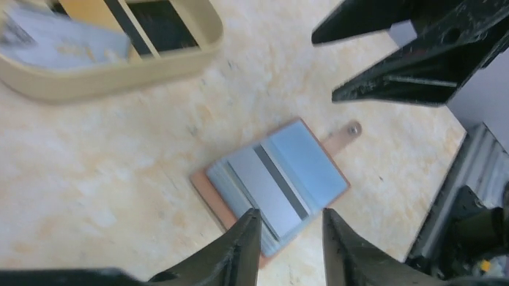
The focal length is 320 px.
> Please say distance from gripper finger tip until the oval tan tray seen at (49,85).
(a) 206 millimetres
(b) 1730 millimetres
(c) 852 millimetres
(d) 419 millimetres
a
